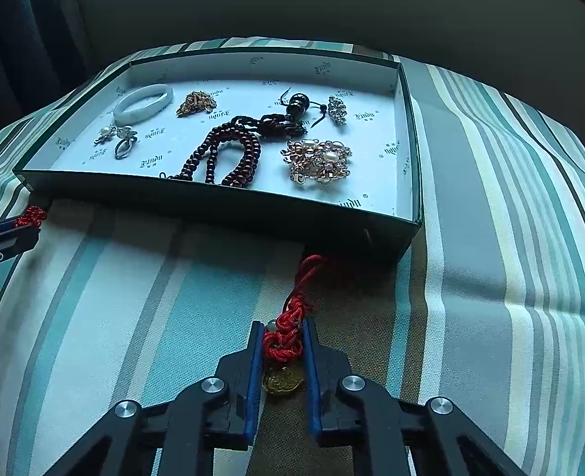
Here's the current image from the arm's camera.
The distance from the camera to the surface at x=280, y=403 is 4.2 in.
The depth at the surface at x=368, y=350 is 4.7 in.
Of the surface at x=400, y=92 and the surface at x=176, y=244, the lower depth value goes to the surface at x=176, y=244.
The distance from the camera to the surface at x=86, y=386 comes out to 4.2 in.
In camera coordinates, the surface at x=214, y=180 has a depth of 7.1 in.
